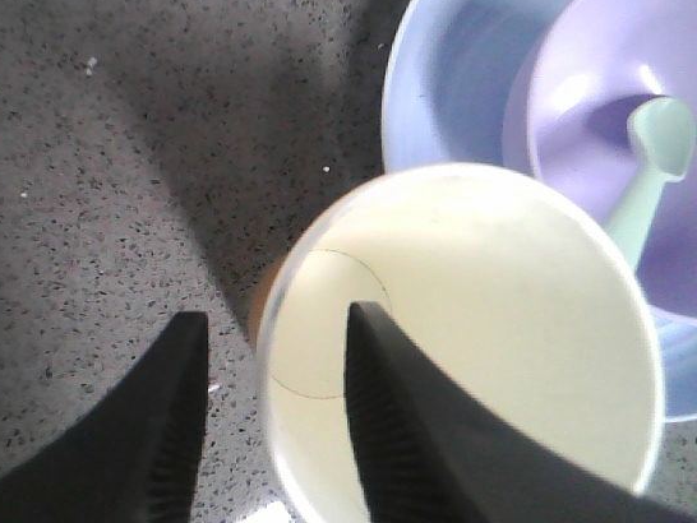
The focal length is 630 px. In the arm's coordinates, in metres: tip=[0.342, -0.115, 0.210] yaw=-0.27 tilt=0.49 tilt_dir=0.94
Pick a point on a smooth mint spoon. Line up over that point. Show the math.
Smooth mint spoon: at (661, 126)
Going straight down, the gripper lands at: (264, 337)
Offset right in the image ≈ 0.195 m
Offset up in the image ≈ 0.072 m
Image right, in the arm's axes = (cos(yaw), sin(yaw)) = (cos(-0.27), sin(-0.27)) = (0.964, -0.267)
Image up, in the arm's axes = (-sin(yaw), cos(yaw)) = (0.267, 0.964)
Move = offset right × image right + offset up × image up = 0.195 × (0.964, -0.267) + 0.072 × (0.267, 0.964) = (0.207, 0.017) m
Goal = tip + move = (0.342, -0.115) + (0.207, 0.017) = (0.549, -0.098) m
Length of the move = √(0.207² + 0.017²) = 0.208 m
Lined up before moving (within 0.02 m)? 0.208 ≥ 0.02, so no
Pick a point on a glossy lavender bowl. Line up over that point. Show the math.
Glossy lavender bowl: at (618, 47)
Going straight down, the gripper lands at: (264, 337)
Offset right in the image ≈ 0.177 m
Offset up in the image ≈ 0.107 m
Image right, in the arm's axes = (cos(yaw), sin(yaw)) = (cos(-0.27), sin(-0.27)) = (0.964, -0.267)
Image up, in the arm's axes = (-sin(yaw), cos(yaw)) = (0.267, 0.964)
Move = offset right × image right + offset up × image up = 0.177 × (0.964, -0.267) + 0.107 × (0.267, 0.964) = (0.199, 0.056) m
Goal = tip + move = (0.342, -0.115) + (0.199, 0.056) = (0.541, -0.059) m
Length of the move = √(0.199² + 0.056²) = 0.207 m
Lined up before moving (within 0.02 m)? 0.207 ≥ 0.02, so no
